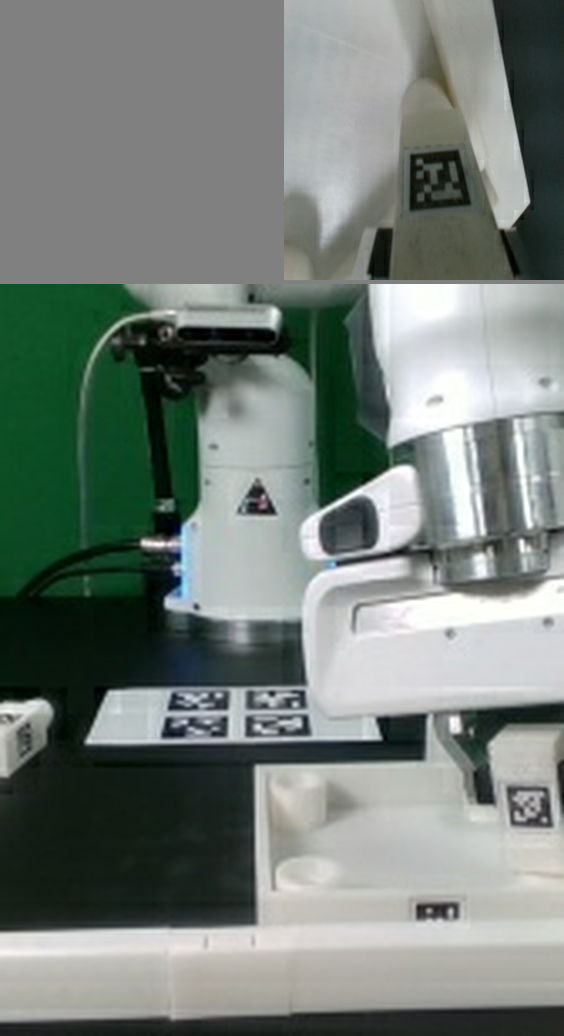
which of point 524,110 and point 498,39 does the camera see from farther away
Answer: point 524,110
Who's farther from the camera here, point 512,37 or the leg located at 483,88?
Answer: point 512,37
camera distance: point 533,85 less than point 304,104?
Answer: no
